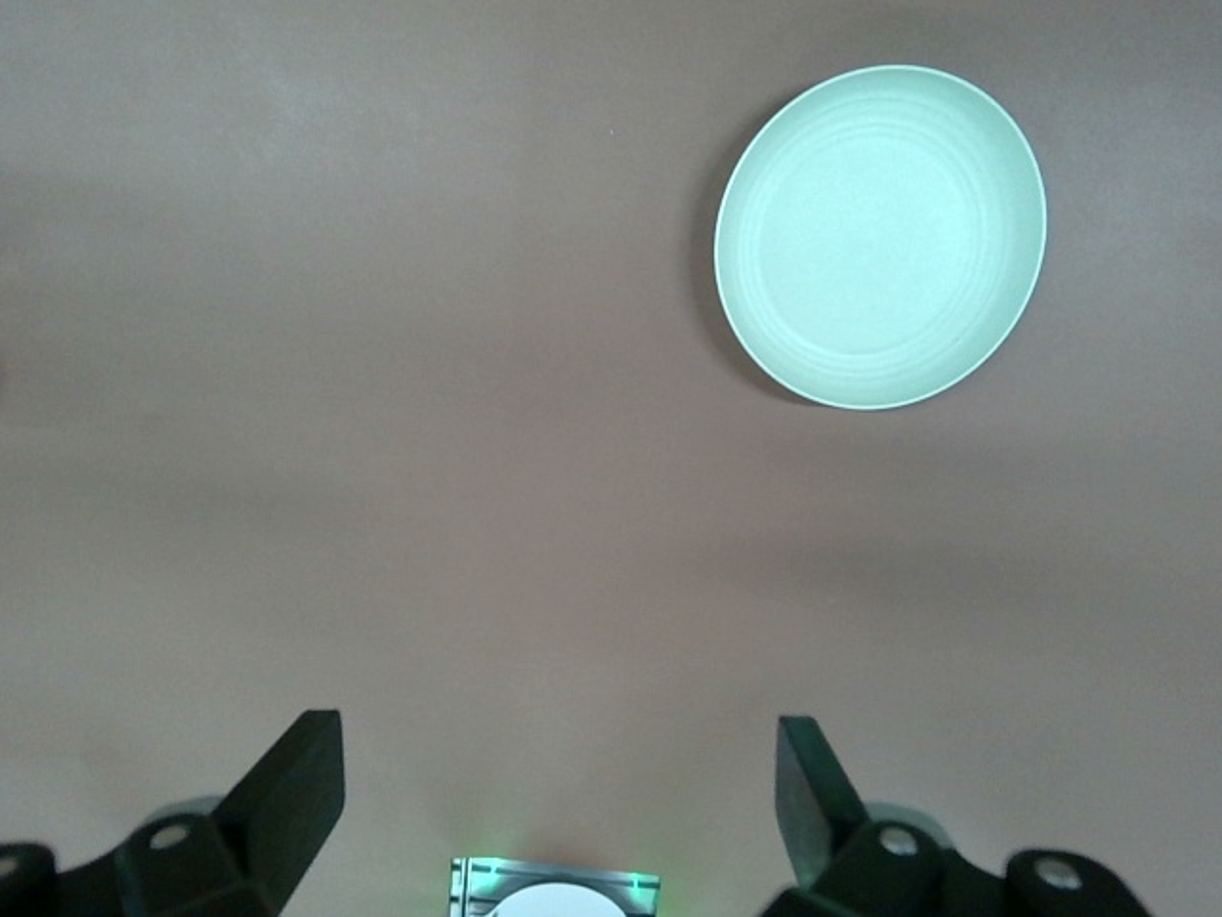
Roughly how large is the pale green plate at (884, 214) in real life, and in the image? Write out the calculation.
Real size ≈ 22.9 cm
Edges: (756, 361), (1005, 112)
Size in pixels = √((1005 - 756)² + (361 - 112)²) = 352 px
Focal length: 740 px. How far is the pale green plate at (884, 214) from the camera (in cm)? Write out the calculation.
Distance = focal length · real size / size in pixels = 740 · 22.9 / 352 = 48.1 cm
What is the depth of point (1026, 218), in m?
0.508
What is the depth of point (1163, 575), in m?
0.599
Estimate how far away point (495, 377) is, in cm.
55.7
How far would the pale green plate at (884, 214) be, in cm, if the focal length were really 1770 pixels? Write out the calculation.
Distance = focal length · real size / size in pixels = 1770 · 22.9 / 352 = 115.2 cm
